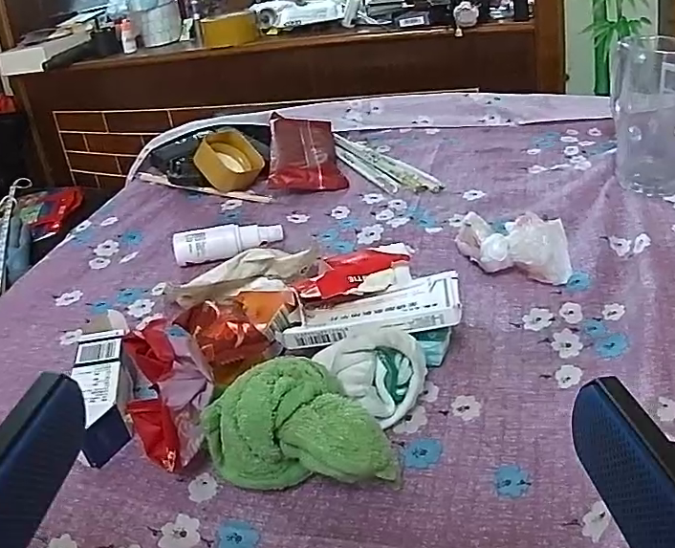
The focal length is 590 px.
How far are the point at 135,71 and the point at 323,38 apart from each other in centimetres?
40.9

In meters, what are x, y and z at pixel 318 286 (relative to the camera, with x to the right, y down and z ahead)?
(-0.012, 0.008, 0.386)

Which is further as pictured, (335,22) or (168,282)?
(335,22)

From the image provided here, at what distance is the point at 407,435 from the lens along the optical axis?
338 mm

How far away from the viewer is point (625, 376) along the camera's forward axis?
347mm

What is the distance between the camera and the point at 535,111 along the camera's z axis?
729mm

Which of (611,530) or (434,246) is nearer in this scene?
(611,530)

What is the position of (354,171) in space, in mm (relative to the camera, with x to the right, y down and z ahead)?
(19, -115, 661)

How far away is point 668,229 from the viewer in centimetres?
47.9

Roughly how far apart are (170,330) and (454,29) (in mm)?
785

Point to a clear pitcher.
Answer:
(651,114)

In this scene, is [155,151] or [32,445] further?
[155,151]

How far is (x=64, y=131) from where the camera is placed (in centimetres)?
126.6

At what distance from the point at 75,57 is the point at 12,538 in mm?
1281

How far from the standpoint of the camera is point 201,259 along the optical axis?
518mm

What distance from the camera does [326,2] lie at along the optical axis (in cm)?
104.6

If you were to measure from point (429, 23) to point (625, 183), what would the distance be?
490 millimetres

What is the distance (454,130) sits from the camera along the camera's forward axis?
73.5 cm
